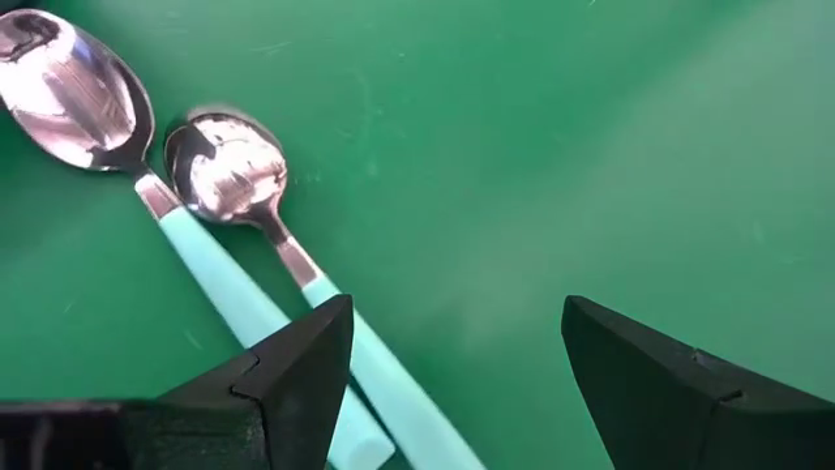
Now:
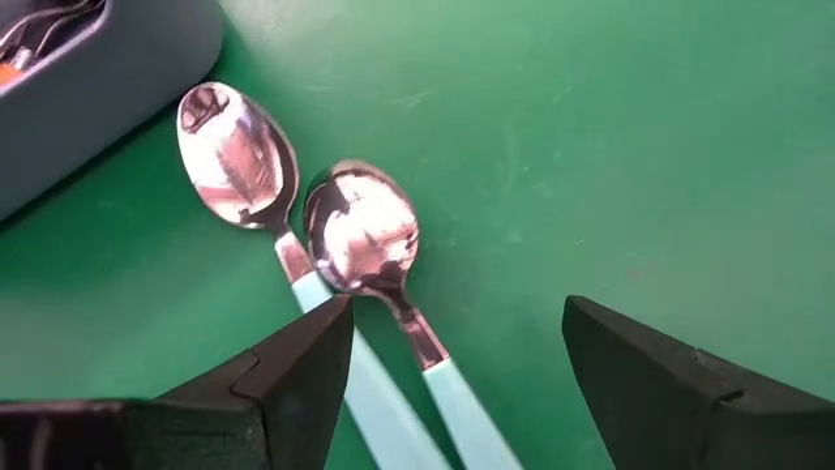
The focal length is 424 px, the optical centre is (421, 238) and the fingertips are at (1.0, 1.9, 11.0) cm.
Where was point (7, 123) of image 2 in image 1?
out of view
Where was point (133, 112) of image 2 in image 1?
out of view
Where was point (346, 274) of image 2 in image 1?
[216, 209]
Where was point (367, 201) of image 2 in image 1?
[232, 144]
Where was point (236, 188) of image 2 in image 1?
[79, 121]
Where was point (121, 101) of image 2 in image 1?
out of view
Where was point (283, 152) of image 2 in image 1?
[132, 85]
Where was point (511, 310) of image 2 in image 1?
[375, 232]
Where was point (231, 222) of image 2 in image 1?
[78, 166]
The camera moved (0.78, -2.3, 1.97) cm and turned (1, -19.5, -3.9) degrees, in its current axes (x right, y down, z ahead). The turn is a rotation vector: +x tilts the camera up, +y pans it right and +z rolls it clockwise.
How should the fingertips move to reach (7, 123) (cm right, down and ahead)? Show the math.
Match in image 1: out of view, so can't triangulate
Estimated depth ≈ 13.4 cm
Right of the camera = (x − centre x) × depth / focal length = (7 − 421) × 13.4 / 424 = -13.1 cm
Down from the camera = (y − centre y) × depth / focal length = (123 − 238) × 13.4 / 424 = -3.6 cm
Offset = (right, down, depth) − fingertips = (-13.1, -3.6, 13.4) − (1.0, 1.9, 11.0) = (-14.1, -5.5, 2.4) cm
Would closing now pinch that exact spot? no
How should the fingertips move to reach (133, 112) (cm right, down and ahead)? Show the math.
Match in image 1: out of view, so can't triangulate
Estimated depth ≈ 16.3 cm
Right of the camera = (x − centre x) × depth / focal length = (133 − 421) × 16.3 / 424 = -11.1 cm
Down from the camera = (y − centre y) × depth / focal length = (112 − 238) × 16.3 / 424 = -4.8 cm
Offset = (right, down, depth) − fingertips = (-11.1, -4.8, 16.3) − (1.0, 1.9, 11.0) = (-12.1, -6.7, 5.3) cm
Would closing now pinch that exact spot? no
